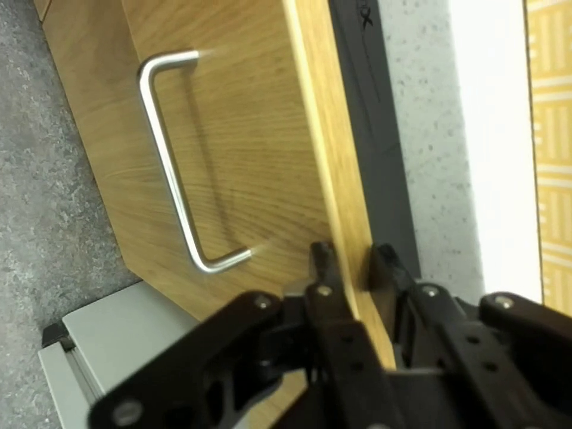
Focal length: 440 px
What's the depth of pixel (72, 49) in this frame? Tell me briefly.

Maybe 597 millimeters.

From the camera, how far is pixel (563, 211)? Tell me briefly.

Looks like 158 millimeters.

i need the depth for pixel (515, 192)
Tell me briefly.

Depth: 159 millimeters.

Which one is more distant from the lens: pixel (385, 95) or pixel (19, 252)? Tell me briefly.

I'd go with pixel (19, 252).

